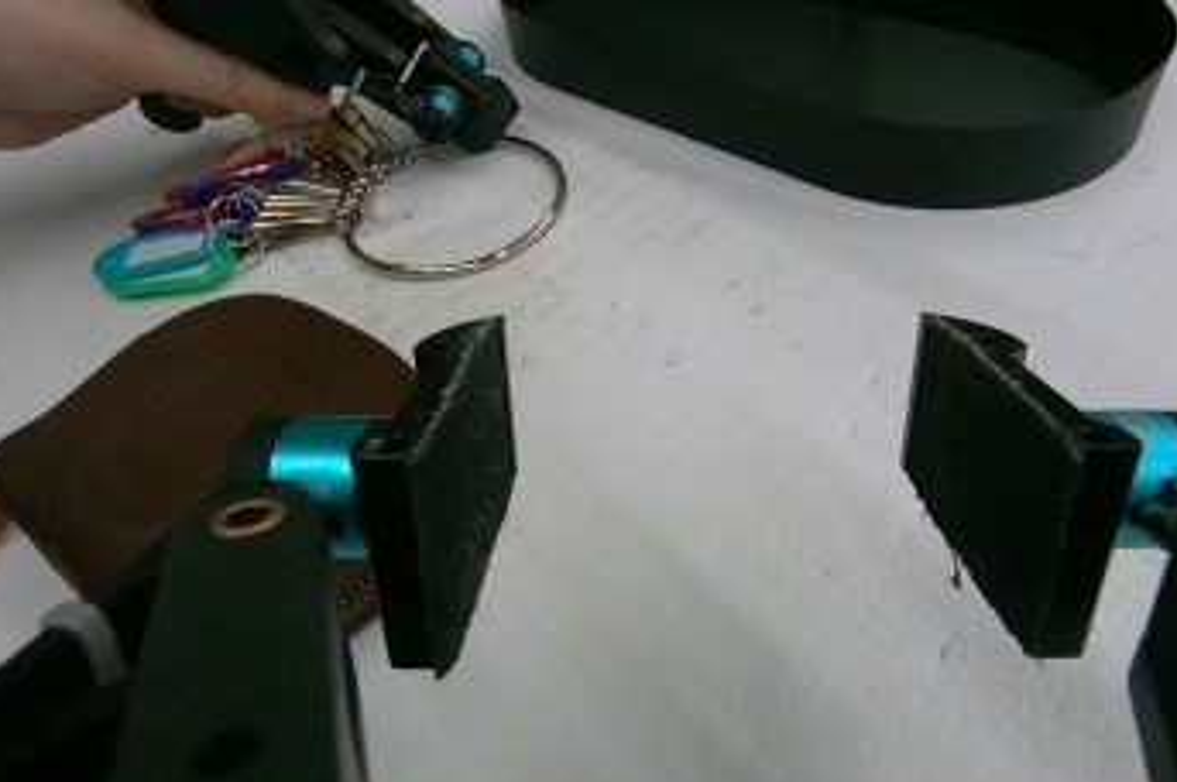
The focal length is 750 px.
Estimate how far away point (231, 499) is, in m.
0.07
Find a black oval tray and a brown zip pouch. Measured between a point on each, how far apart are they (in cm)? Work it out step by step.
Black oval tray: at (887, 145), depth ~ 23.7 cm
Brown zip pouch: at (183, 413), depth ~ 18.0 cm
Difference in the image plane ~ 20.7 cm
Depth difference = 23.7 - 18.0 = 5.7 cm
Distance = sqrt(difference in the image plane**2 + depth difference**2) = sqrt(20.7**2 + 5.7**2) = 21.5 cm
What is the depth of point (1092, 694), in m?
0.14
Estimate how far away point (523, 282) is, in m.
0.24
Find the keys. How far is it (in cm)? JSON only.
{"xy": [252, 197], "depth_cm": 27.7}
